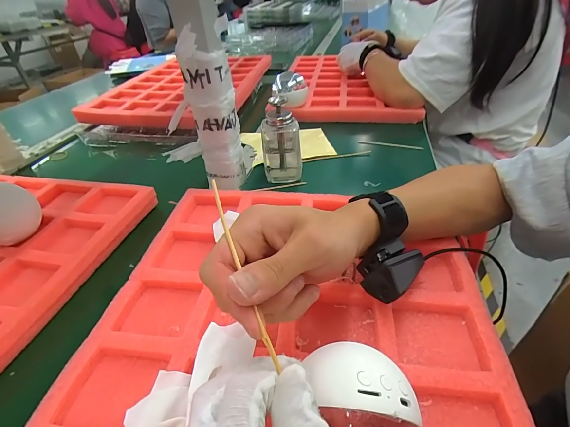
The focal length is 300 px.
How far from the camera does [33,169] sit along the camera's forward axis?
1.969 ft

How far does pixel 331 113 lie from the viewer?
2.107 ft

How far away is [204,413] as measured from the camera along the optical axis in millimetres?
143

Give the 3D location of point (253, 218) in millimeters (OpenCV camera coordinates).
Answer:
(-20, 3, 194)

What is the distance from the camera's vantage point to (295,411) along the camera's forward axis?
13.3cm

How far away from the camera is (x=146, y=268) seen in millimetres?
314

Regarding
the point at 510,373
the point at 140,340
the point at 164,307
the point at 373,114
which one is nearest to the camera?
the point at 510,373

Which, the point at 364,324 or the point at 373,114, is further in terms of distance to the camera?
the point at 373,114

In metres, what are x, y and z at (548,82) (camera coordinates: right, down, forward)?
(0.570, -0.283, 0.640)

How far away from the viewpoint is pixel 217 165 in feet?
1.437

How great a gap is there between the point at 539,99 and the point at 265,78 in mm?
756

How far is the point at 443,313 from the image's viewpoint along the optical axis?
0.869 feet

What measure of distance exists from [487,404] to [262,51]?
1.431 metres

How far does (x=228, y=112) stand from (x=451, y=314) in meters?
0.338

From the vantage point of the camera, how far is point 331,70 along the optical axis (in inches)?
35.44

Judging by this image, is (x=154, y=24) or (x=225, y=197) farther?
(x=154, y=24)

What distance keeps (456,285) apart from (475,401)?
98 millimetres

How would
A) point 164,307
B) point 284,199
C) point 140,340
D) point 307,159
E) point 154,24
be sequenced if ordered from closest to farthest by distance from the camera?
point 140,340 → point 164,307 → point 284,199 → point 307,159 → point 154,24

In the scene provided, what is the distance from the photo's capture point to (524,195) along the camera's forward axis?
306 mm

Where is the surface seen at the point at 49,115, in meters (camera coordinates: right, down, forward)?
(-1.688, -0.704, 2.241)

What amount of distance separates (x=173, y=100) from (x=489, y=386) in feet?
2.403

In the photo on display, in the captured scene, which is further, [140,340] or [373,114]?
[373,114]
